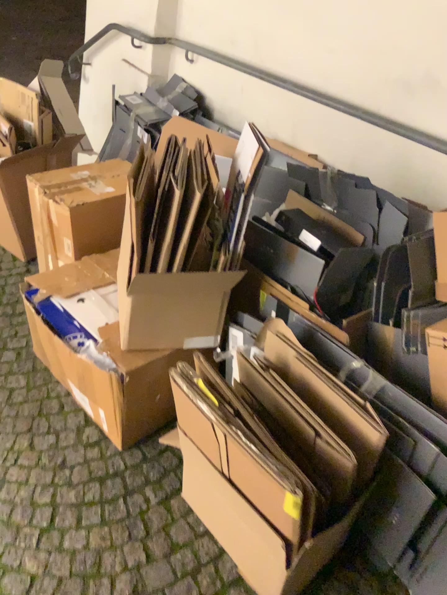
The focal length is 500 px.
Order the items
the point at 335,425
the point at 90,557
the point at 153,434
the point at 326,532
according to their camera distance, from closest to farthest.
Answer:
the point at 326,532
the point at 335,425
the point at 90,557
the point at 153,434

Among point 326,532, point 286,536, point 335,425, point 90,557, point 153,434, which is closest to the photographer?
point 286,536

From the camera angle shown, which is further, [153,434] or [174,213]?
[153,434]

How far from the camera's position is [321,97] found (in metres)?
1.86

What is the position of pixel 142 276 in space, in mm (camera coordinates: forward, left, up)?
(1225, 199, 36)

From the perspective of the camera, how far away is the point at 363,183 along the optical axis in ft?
4.85

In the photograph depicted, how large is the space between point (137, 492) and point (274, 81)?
1.63 metres

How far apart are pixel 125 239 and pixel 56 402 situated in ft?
2.14

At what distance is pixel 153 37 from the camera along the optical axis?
8.50 ft

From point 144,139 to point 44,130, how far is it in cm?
70

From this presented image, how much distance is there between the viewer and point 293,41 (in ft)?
6.29

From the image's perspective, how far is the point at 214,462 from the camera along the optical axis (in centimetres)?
112

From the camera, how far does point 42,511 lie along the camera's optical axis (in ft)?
4.41

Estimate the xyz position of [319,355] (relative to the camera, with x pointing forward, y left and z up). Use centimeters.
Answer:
(128, -25, -17)

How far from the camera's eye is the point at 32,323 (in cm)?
165

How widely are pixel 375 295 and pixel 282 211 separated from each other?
382 millimetres

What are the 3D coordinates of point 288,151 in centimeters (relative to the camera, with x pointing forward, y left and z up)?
(205, -27, 58)

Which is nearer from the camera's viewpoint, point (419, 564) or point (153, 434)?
point (419, 564)

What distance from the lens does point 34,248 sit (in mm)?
1934

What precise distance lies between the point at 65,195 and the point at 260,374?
1.05 meters

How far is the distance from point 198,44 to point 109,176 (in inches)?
43.7

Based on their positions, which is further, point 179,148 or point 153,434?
point 153,434

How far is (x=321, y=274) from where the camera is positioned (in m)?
1.36
